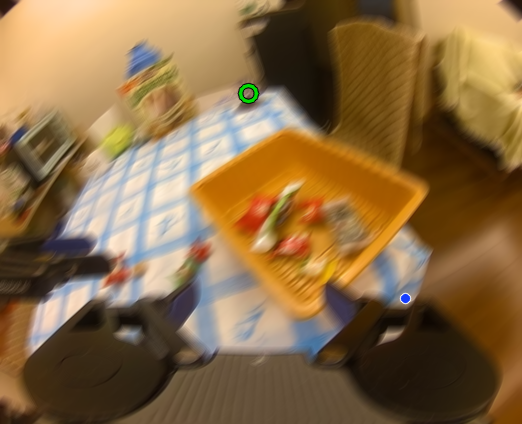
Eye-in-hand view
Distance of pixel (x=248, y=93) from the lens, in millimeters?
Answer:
Pixel (x=248, y=93) has a depth from the camera of 657 mm.
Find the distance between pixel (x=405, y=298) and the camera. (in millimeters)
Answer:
Judging by eye, pixel (x=405, y=298) is 285 mm from the camera.
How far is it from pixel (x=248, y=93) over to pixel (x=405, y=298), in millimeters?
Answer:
distance from pixel (x=248, y=93) to pixel (x=405, y=298) is roughly 665 mm
